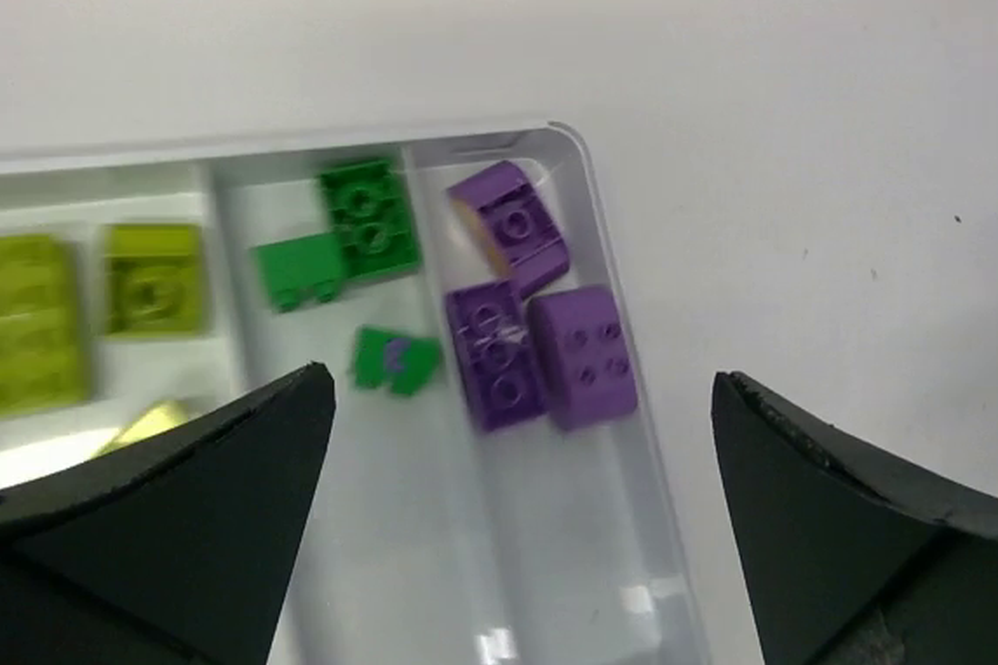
the purple brick at x=499, y=204 L/R of the jaws = left
the green brick at x=363, y=192 L/R of the jaws = left
the tray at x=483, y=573 L/R of the jaws = left
the purple brick at x=499, y=204 forward distance from tips along the tool axis (mm) = 153
